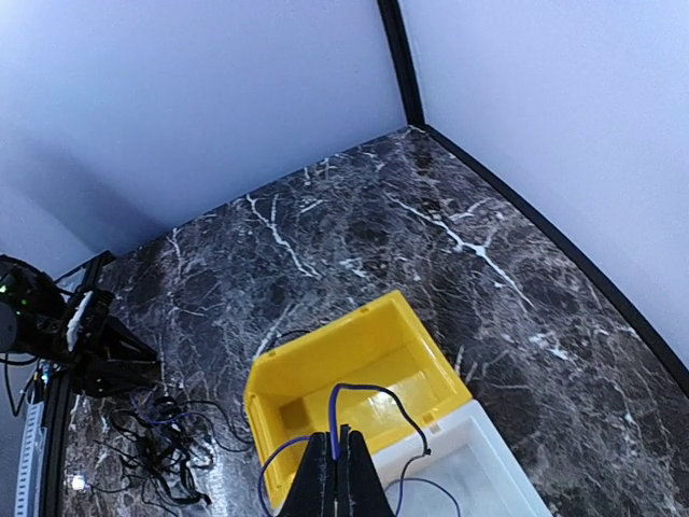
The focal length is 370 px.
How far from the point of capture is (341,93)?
0.657 meters

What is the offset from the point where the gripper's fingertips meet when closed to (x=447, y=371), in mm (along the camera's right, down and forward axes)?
(82, 30, 160)

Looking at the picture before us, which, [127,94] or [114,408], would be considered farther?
[127,94]

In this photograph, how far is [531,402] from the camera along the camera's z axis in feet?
0.922

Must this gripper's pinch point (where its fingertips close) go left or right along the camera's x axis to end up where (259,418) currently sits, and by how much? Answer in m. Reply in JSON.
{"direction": "left", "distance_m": 0.068}

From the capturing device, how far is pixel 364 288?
43.3 centimetres

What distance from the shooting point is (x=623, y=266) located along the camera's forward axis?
316 mm

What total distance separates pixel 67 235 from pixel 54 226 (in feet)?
0.117

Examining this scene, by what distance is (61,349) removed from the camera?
1.129ft

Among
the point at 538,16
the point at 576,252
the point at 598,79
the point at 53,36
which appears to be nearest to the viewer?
the point at 598,79

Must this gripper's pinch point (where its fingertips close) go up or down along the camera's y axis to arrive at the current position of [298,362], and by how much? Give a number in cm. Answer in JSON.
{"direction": "down", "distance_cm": 4.0}

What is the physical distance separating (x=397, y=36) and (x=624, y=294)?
565mm

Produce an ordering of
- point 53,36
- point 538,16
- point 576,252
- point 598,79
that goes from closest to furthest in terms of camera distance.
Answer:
1. point 598,79
2. point 538,16
3. point 576,252
4. point 53,36

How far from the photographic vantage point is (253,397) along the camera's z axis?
1.057 feet

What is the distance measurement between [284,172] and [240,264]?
0.883ft

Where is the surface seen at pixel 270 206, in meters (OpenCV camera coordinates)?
(-0.109, -0.090, 0.620)

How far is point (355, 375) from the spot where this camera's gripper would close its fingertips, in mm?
269

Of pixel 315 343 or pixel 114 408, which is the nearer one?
pixel 315 343

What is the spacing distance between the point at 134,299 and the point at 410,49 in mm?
668

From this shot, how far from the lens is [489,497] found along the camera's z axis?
23.5cm

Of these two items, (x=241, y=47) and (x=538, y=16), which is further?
(x=241, y=47)

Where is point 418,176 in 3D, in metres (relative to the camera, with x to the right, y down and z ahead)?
(0.131, -0.129, 0.556)

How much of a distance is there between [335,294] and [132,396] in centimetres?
30.2

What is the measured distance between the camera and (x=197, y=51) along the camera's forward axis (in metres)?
0.530

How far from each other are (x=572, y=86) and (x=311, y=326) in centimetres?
38.7

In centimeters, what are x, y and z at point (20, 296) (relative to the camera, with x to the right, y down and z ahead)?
(-39.9, 4.8, 35.1)

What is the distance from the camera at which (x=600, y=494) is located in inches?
7.94
